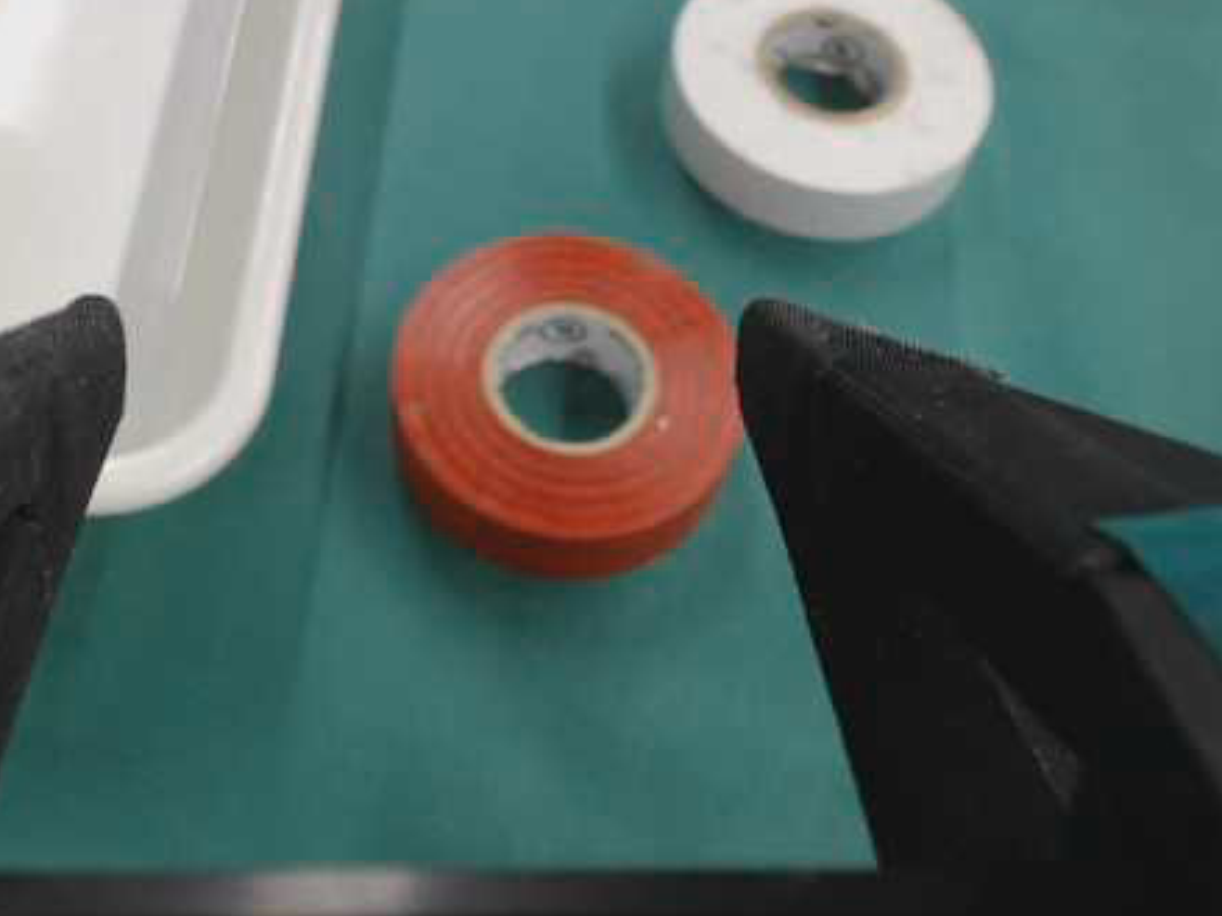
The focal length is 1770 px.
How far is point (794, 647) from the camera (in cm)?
35.5
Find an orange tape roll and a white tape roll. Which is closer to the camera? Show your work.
Orange tape roll: pixel (546, 505), depth ≈ 34.7 cm
White tape roll: pixel (830, 87), depth ≈ 43.7 cm
Comparison: 34.7 < 43.7
Closer: orange tape roll
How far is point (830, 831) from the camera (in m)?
0.334
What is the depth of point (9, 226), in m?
0.399
